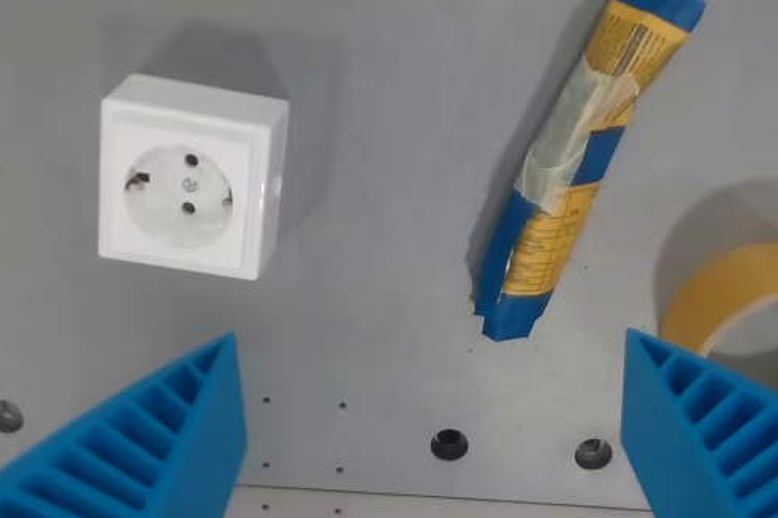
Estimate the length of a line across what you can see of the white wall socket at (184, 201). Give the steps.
Actual size ~ 7.3 cm
Edges: (174, 266), (202, 86)
Apparent size = sqrt((202 - 174)**2 + (266 - 86)**2) = 182 px
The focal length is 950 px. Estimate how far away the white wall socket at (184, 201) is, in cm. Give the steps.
Distance = focal length * actual size / apparent size = 950 * 7.3 / 182 = 38.1 cm
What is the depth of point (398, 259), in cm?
42.2
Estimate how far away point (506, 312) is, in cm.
39.5
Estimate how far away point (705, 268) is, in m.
0.421
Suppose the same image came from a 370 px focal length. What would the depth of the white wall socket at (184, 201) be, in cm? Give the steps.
Distance = focal length * actual size / apparent size = 370 * 7.3 / 182 = 14.8 cm
